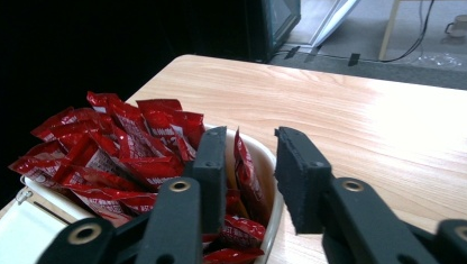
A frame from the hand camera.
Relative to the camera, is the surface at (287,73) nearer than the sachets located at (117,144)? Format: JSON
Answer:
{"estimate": false}
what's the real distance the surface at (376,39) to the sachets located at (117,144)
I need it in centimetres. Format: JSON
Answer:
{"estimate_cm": 189.7}
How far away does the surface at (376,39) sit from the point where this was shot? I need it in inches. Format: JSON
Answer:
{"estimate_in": 63.6}
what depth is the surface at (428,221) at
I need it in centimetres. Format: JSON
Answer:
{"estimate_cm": 21.4}
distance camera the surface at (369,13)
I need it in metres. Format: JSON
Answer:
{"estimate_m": 1.880}
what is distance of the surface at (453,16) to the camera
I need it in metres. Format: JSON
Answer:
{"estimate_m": 1.614}
